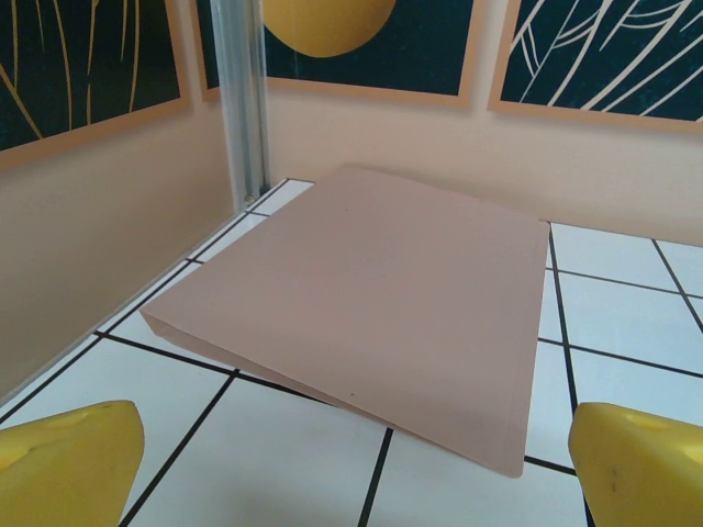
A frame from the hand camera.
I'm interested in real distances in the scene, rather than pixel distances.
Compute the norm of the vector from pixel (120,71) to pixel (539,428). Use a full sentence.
The actual distance between pixel (120,71) and pixel (539,428) is close to 39.6 cm.
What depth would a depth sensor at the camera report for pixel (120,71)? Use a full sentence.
The estimated depth of pixel (120,71) from the camera is 34.6 cm.
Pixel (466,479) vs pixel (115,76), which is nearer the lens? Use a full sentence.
Of pixel (115,76) and pixel (466,479), the one nearer the lens is pixel (466,479).
